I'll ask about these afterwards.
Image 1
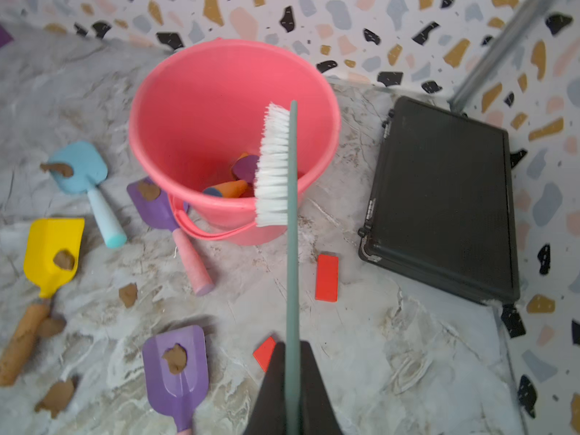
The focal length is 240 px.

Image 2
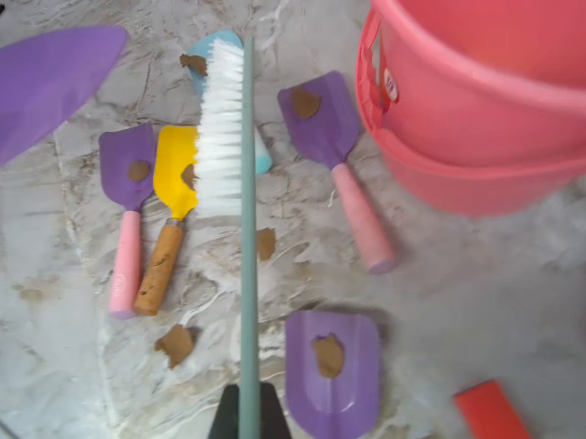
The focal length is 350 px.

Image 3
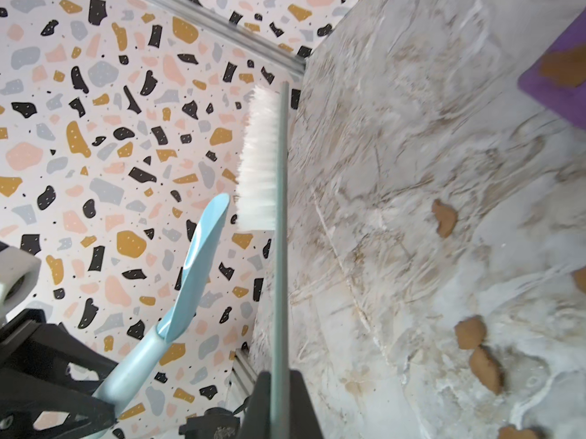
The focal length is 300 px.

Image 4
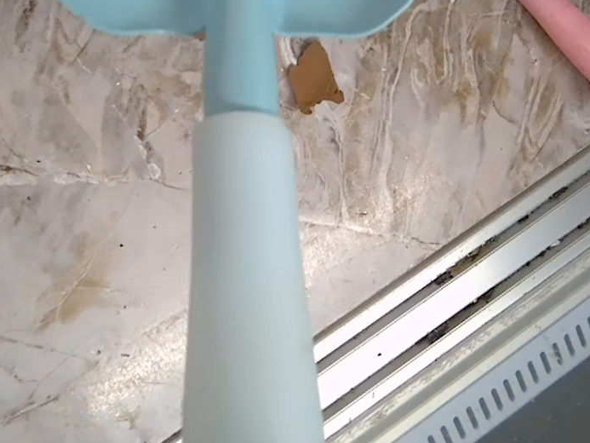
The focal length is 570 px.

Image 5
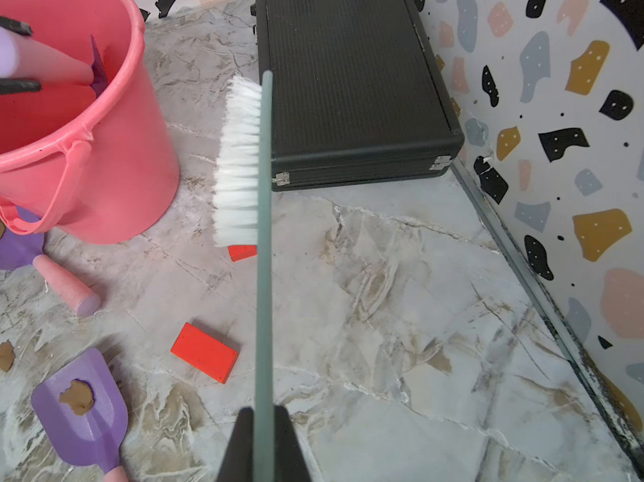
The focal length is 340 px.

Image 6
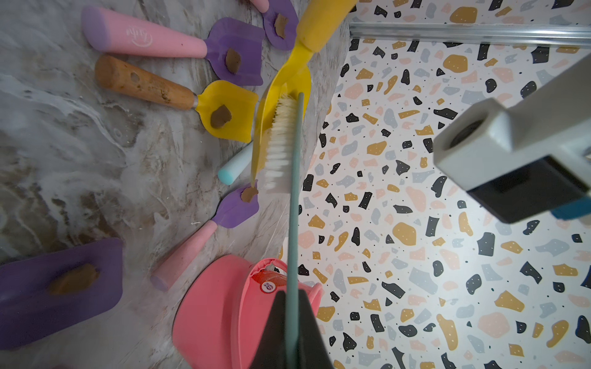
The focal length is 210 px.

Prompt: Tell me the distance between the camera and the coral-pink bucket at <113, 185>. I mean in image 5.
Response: 27.5 centimeters

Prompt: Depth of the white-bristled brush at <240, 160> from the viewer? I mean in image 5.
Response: 11.7 centimeters

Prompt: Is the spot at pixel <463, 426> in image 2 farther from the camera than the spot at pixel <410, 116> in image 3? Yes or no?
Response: no

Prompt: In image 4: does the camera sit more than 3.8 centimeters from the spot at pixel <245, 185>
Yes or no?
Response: yes

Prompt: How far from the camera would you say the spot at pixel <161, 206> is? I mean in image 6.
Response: 24.2 centimeters

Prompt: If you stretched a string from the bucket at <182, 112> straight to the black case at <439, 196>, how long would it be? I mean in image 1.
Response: 37.2 centimeters

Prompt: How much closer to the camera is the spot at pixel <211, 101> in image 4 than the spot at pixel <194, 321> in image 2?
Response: 22.0 centimeters

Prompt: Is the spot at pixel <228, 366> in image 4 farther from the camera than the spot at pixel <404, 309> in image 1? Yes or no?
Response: no

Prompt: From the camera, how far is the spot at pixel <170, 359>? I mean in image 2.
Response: 30.1 centimeters

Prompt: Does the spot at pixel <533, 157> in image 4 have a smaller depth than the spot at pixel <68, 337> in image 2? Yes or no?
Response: no

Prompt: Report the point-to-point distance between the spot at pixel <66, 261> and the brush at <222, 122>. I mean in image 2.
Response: 32.8 centimeters

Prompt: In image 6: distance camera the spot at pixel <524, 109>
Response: 8.6 centimeters

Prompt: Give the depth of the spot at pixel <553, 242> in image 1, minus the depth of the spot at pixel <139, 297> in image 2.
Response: 5.3 centimeters

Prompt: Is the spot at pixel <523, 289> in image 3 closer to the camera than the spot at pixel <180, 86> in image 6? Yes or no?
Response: no

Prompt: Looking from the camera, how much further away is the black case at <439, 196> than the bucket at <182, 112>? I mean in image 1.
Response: 6.9 centimeters

